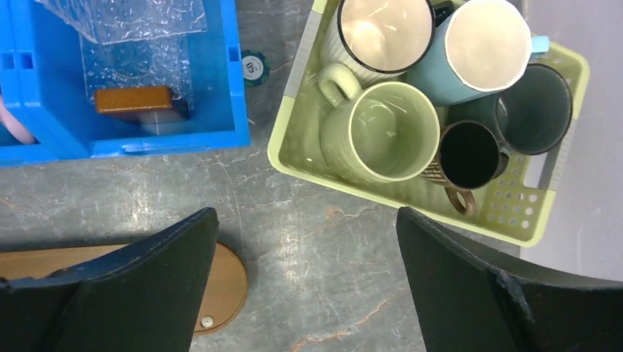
Q1. How far does the hand need to go straight ahead to be even with the pale green basket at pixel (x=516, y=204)? Answer in a sentence.
A1. Ignoring sideways offset, the pale green basket is ahead of the fingertips along the gripper's axis by 11.8 centimetres.

Q2. how far do I still have to push forward to be even with the dark mug at pixel (x=470, y=161)
Answer in a sentence.
A2. The gripper's remaining advance to be level with the dark mug at pixel (x=470, y=161) is 13.6 centimetres.

Q3. how far sideways is the pale green basket from the tool tip
Answer in a sentence.
A3. I need to move sideways to line up with the pale green basket, and the move is 23.3 centimetres to the right.

